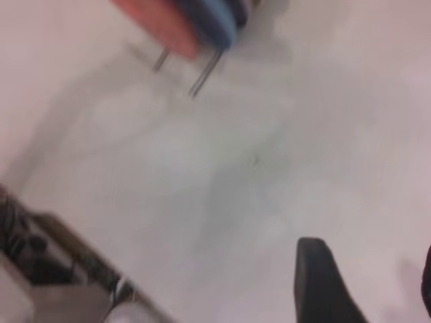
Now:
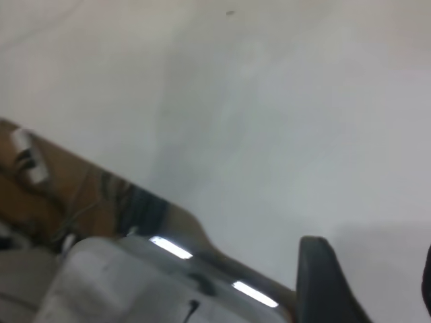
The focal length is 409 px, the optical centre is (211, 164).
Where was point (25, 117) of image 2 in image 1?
[76, 214]
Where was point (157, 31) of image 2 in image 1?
[198, 158]
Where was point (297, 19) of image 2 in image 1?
[330, 173]
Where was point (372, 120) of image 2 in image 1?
[393, 300]
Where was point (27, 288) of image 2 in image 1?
out of view
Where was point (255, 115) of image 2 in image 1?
[275, 262]
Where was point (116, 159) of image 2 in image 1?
[142, 274]
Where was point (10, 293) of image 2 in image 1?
out of view
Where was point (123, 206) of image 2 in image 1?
hidden
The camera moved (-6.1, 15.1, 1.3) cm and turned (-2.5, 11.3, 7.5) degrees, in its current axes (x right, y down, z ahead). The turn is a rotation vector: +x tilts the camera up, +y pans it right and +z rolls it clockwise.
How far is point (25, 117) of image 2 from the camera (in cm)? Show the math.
Same point in image 1: (76, 214)
Lens distortion: small
Without the rotation = (76, 214) rotated by (2.5, -11.3, -7.5) degrees = (-12, 224)
Parallax in y = 224 - 117 = 107 px
Pixels from centre = 224 - 164 = 60 px
Depth = (focal length · move down - pixels from centre · move ahead) / parallax = (409 · 15.1 - 60 · 1.3) / 107 = (6175.9 - 78) / 107 = 6097.9 / 107 = 57.0 cm
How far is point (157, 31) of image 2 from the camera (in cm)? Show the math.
Same point in image 1: (198, 158)
Lens distortion: small
Without the rotation = (198, 158) rotated by (2.5, -11.3, -7.5) degrees = (114, 147)
Parallax in y = 147 - 31 = 116 px
Pixels from centre = 147 - 164 = -17 px
Depth = (focal length · move down - pixels from centre · move ahead) / parallax = (409 · 15.1 - (-17) · 1.3) / 116 = (6175.9 - (-22.1)) / 116 = 6198 / 116 = 53.4 cm
